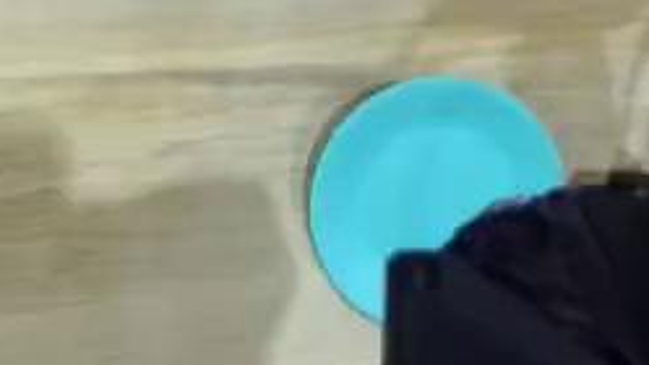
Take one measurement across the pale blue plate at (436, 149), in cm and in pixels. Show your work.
True span ~ 12.1 cm
Edges: (315, 253), (514, 101)
Apparent span = sqrt((514 - 315)**2 + (253 - 101)**2) = 250 px
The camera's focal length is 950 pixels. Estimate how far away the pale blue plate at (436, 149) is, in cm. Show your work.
Distance from the camera = focal length * true span / apparent span = 950 * 12.1 / 250 = 46.0 cm
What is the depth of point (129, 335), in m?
0.38
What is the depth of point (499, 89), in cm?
46.5
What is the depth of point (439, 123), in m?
0.44
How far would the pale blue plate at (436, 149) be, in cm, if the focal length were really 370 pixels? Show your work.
Distance from the camera = focal length * true span / apparent span = 370 * 12.1 / 250 = 17.9 cm
